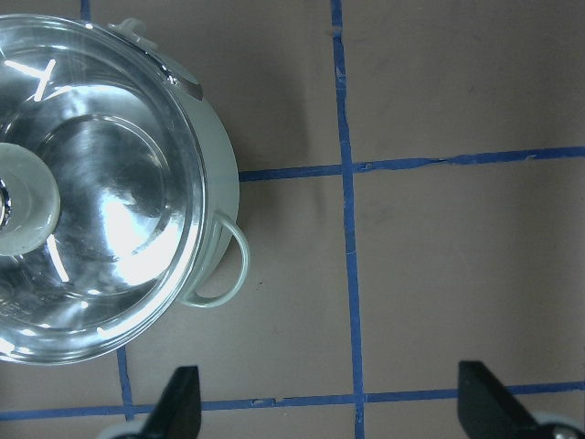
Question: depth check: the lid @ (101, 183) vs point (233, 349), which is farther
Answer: point (233, 349)

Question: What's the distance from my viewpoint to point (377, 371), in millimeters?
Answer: around 432 mm

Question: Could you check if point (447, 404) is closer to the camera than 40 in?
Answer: yes

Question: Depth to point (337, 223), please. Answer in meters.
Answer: around 0.416 m

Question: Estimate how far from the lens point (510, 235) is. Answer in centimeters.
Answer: around 41.1 cm

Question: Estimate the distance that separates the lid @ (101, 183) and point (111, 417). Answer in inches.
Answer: around 10.0 in

